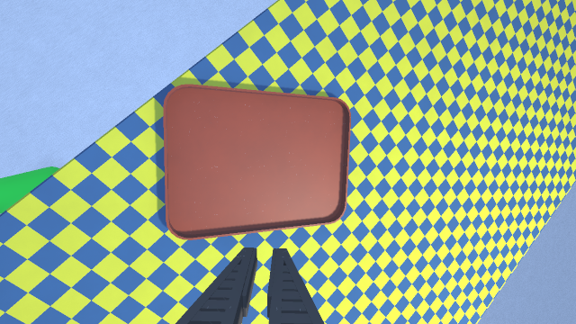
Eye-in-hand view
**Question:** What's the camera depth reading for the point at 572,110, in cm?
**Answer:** 65.2 cm

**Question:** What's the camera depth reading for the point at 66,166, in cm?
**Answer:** 28.5 cm

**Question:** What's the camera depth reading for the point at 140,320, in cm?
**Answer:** 33.0 cm

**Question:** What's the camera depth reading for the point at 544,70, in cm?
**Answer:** 59.0 cm

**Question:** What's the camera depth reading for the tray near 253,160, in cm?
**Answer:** 35.9 cm

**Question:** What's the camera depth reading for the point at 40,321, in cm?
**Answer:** 29.2 cm

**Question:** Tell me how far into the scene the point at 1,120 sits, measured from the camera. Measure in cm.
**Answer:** 88.0 cm

